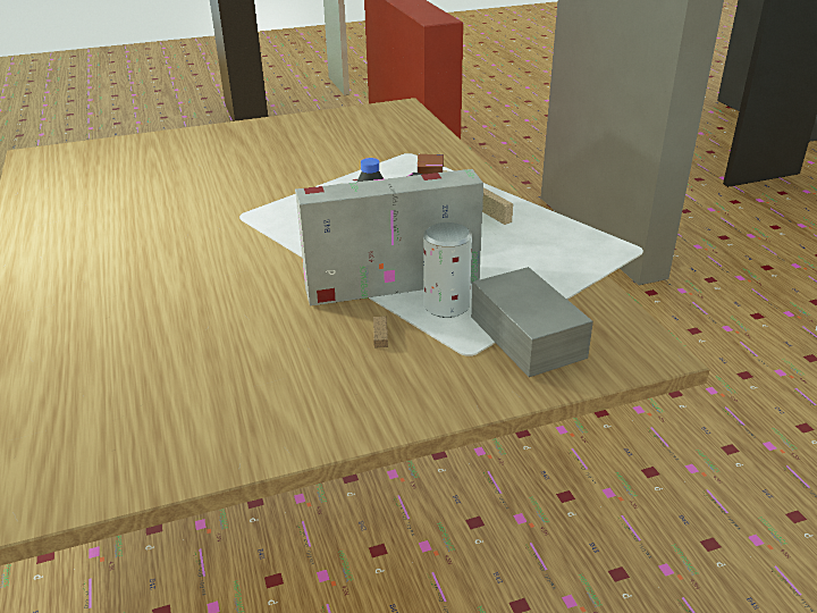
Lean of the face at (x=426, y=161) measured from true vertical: 88 deg
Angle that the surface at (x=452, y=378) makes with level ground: 0 deg
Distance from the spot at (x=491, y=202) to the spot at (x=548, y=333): 436 millimetres
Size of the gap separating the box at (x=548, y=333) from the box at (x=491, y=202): 241 millimetres
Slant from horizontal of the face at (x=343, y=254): 90 deg
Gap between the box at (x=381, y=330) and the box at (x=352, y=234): 64 millimetres
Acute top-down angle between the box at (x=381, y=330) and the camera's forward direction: 2 deg
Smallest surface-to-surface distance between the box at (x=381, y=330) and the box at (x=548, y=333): 120 millimetres
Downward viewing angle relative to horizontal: 34 deg
